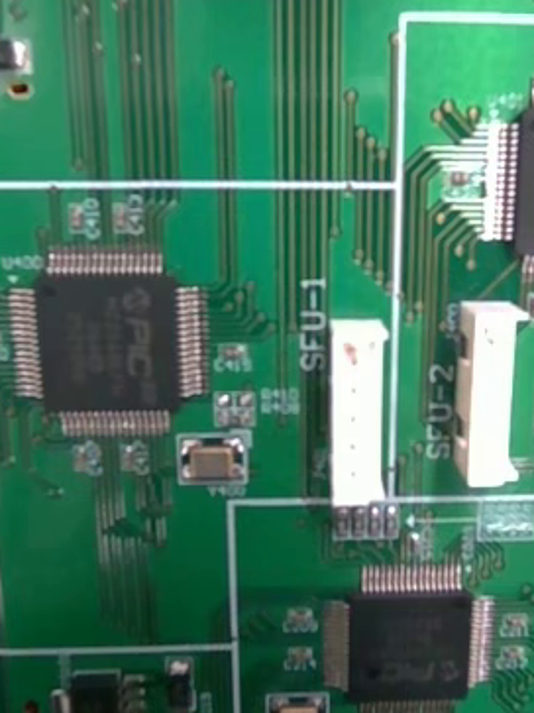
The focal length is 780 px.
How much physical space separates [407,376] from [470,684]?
27 millimetres

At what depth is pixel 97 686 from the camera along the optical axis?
6.2 centimetres

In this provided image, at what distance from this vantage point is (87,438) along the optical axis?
0.058 meters

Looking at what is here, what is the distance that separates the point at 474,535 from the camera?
0.192 feet

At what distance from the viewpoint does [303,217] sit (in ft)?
0.176

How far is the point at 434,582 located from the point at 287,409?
1.8cm

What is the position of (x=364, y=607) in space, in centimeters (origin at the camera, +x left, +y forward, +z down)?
(-0.8, 6.0, 2.0)

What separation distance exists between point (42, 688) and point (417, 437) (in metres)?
0.036

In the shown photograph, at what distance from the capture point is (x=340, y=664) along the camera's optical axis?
0.061 metres

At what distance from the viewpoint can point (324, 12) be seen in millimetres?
51

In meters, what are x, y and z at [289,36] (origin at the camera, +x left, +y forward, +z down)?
(-0.002, 0.051, -0.021)

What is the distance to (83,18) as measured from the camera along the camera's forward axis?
0.168 feet

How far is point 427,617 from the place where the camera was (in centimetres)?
6.0

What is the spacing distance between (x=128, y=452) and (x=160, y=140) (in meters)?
0.022

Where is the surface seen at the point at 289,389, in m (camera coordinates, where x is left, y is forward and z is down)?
(-0.002, 0.056, 0.002)

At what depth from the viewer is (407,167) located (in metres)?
0.053

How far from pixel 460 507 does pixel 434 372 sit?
0.036ft
